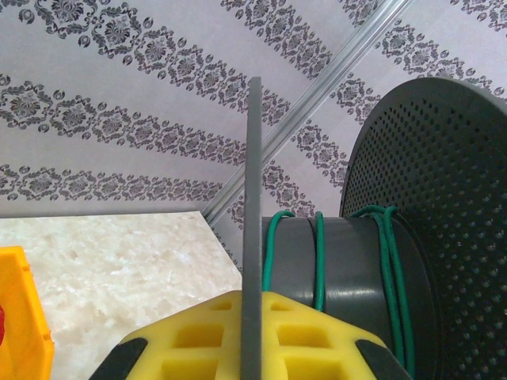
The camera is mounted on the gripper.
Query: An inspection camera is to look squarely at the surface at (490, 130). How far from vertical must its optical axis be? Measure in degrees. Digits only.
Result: 59
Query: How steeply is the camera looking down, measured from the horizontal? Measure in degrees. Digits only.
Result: 22
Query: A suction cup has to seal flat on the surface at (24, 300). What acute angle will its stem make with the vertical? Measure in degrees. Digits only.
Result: 86
